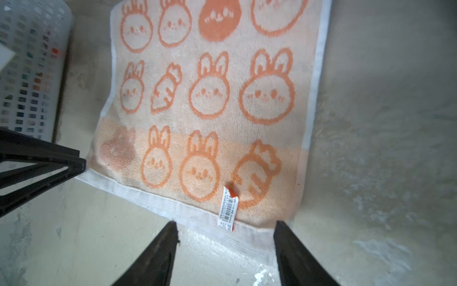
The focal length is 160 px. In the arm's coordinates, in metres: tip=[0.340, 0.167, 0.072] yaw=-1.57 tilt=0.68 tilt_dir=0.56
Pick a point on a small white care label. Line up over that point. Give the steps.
Small white care label: at (229, 206)
Where the gripper would land: (250, 204)
Gap right in the picture ≈ -0.021 m
Gap up in the picture ≈ -0.004 m
Picture right, in the arm's axes = (cos(yaw), sin(yaw)) = (cos(-1.57), sin(-1.57)) = (0.001, -1.000)
Picture up, in the arm's axes = (-sin(yaw), cos(yaw)) = (1.000, 0.001)
Move = gap right × picture right + gap up × picture up = -0.021 × (0.001, -1.000) + (-0.004) × (1.000, 0.001) = (-0.004, 0.021) m
Target = tip + move = (0.340, 0.167) + (-0.004, 0.021) = (0.336, 0.188) m
Length of the move = √((-0.004)² + 0.021²) = 0.021 m
Lined up before the move (within 0.02 m)? 0.021 ≥ 0.02, so no
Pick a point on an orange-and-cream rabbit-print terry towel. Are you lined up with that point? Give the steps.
Orange-and-cream rabbit-print terry towel: at (207, 118)
Where the gripper would land: (250, 204)
Gap right in the picture ≈ -0.045 m
Gap up in the picture ≈ 0.080 m
Picture right, in the arm's axes = (cos(yaw), sin(yaw)) = (cos(-1.57), sin(-1.57)) = (0.001, -1.000)
Picture up, in the arm's axes = (-sin(yaw), cos(yaw)) = (1.000, 0.001)
Move = gap right × picture right + gap up × picture up = -0.045 × (0.001, -1.000) + 0.080 × (1.000, 0.001) = (0.080, 0.045) m
Target = tip + move = (0.340, 0.167) + (0.080, 0.045) = (0.420, 0.212) m
Length of the move = √(0.080² + 0.045²) = 0.092 m
Lined up (within 0.02 m)? 0.092 ≥ 0.02, so no
